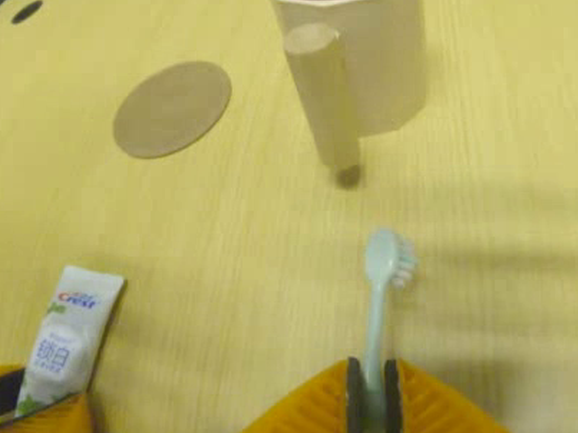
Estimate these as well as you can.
The spot at pixel (245, 62) has a depth from the camera of 12in.
From the camera, the spot at pixel (10, 208) is more distant than the spot at pixel (314, 245) by 3in.
Of the spot at pixel (389, 406) and the spot at pixel (494, 337), the one in front from the camera's view is the spot at pixel (389, 406).
